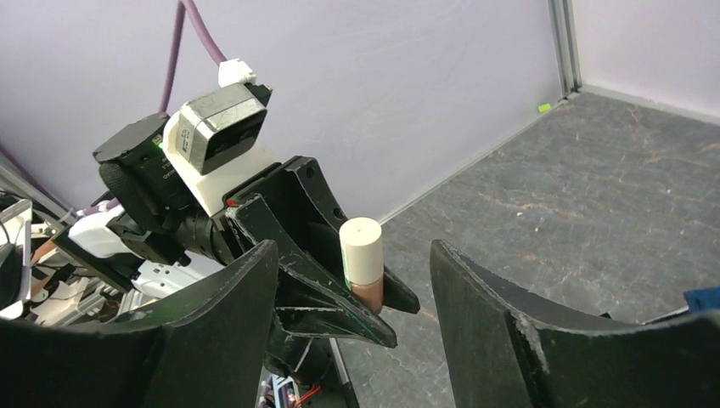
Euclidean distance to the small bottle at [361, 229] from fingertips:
5 cm.
